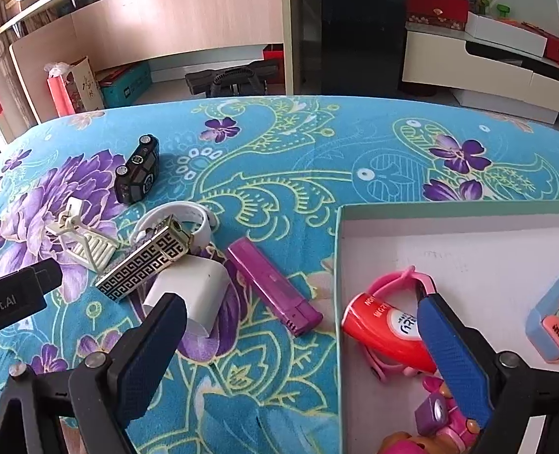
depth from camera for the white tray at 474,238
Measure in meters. Approx. 0.195 m.
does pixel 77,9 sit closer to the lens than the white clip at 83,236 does No.
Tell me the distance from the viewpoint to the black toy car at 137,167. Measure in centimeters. Approx. 24.6 cm.
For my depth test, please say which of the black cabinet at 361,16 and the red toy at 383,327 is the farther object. The black cabinet.
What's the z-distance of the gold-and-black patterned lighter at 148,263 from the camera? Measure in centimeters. Approx. 17.7 cm.
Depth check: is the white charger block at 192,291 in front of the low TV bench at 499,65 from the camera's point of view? Yes.
